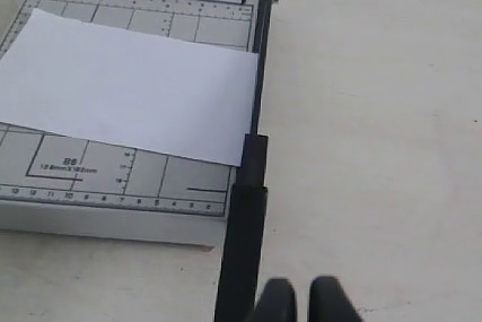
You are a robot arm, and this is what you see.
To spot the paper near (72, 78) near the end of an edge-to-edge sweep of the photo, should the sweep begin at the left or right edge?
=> right
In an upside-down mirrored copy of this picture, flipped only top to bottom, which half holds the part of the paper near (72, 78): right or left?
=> left
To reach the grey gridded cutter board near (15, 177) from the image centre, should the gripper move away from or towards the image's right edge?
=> away from
